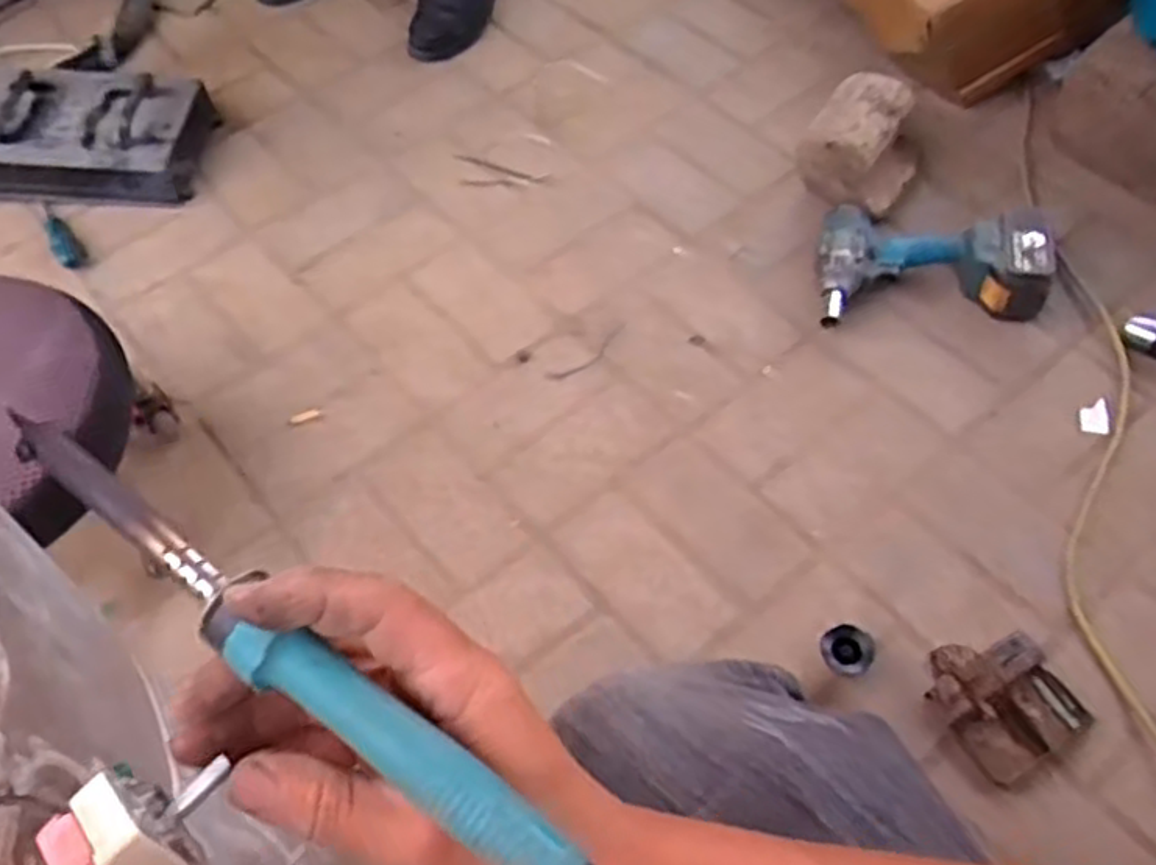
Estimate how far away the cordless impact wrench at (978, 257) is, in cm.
102.2
